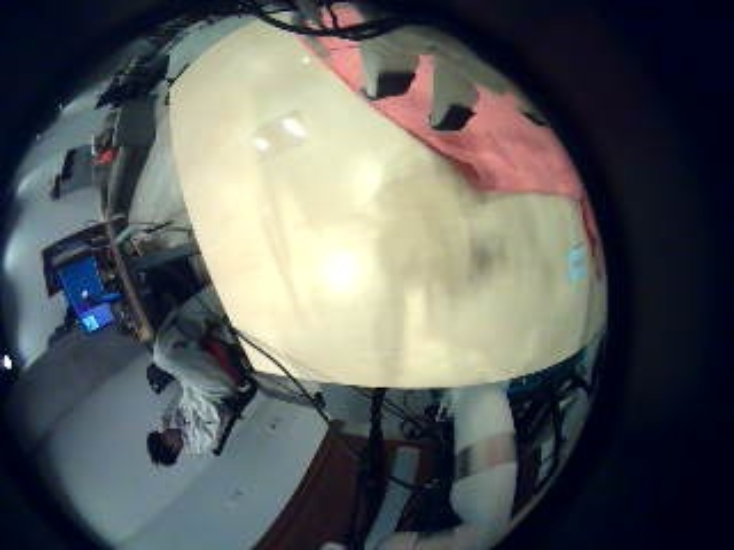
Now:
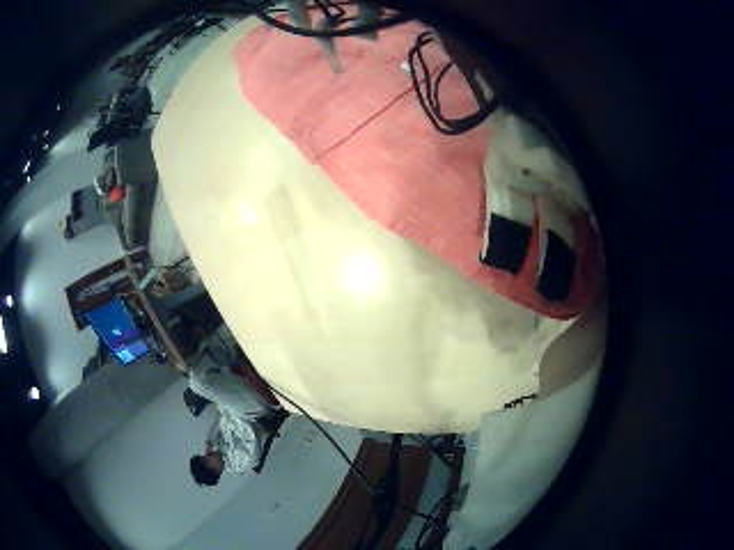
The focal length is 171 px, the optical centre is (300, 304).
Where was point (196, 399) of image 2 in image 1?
[158, 375]
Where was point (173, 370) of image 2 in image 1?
[137, 342]
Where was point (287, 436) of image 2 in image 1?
[251, 419]
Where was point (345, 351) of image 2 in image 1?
[335, 272]
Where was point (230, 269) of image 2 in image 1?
[224, 191]
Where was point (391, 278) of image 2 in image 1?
[388, 186]
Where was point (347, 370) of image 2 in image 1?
[334, 298]
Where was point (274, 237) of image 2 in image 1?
[280, 152]
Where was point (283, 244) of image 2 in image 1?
[288, 157]
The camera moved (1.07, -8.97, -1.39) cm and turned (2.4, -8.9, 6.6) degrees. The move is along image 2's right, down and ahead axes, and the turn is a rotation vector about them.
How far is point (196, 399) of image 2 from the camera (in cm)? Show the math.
In image 1: (158, 375)
Lens distortion: too large to triangulate
Depth by eye ≈ 144.1 cm
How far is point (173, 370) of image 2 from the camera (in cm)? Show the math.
In image 1: (137, 342)
Lens distortion: too large to triangulate
Depth by eye ≈ 187.6 cm
